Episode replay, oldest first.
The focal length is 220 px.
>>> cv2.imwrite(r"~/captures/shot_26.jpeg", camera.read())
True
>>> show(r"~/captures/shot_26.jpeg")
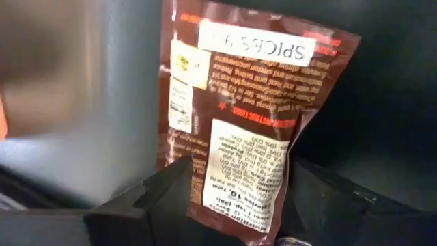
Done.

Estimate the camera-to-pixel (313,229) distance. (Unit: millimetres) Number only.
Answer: 82
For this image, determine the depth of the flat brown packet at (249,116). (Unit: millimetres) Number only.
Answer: 85
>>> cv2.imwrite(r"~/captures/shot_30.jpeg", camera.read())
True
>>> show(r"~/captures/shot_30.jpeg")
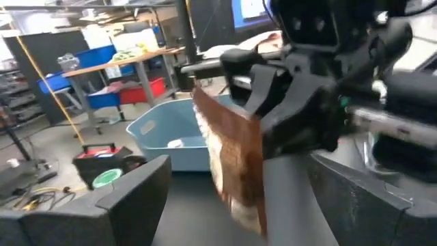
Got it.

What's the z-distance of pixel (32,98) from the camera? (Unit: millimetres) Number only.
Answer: 4132
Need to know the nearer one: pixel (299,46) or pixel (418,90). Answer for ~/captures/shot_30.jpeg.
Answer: pixel (418,90)
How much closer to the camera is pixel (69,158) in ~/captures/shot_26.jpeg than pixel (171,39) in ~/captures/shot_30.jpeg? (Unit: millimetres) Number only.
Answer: 5408
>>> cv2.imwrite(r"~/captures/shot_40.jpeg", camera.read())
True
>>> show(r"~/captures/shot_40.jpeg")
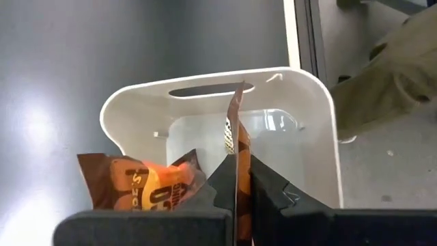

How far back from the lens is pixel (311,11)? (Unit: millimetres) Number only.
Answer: 194
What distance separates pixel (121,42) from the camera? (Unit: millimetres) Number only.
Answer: 228
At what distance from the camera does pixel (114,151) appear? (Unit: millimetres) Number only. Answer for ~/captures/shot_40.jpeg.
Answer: 218
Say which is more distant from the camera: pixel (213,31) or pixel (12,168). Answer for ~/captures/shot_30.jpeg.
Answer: pixel (12,168)
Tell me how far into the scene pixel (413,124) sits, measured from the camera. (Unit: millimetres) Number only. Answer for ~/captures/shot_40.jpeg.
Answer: 812
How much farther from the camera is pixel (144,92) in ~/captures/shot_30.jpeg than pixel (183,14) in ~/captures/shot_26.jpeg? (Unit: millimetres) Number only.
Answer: 2988
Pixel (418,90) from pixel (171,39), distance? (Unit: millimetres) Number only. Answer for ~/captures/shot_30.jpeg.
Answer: 6005
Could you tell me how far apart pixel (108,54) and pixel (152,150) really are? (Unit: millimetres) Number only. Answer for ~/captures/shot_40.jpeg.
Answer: 122
